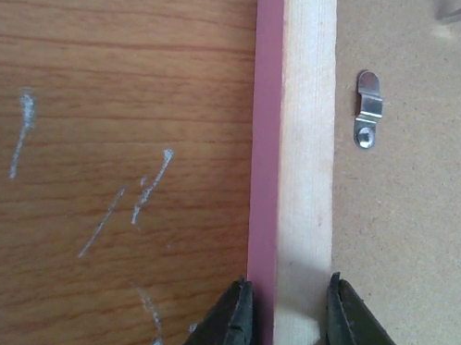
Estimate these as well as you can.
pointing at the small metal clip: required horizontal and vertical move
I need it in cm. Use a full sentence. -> Lining the jaws up with the small metal clip requires a translation of 2.5 centimetres to the right and 4.7 centimetres up.
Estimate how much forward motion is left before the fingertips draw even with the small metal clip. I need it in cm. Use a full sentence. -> Projected onto the approach axis, the distance from the fingertips to the small metal clip comes to 4.3 centimetres.
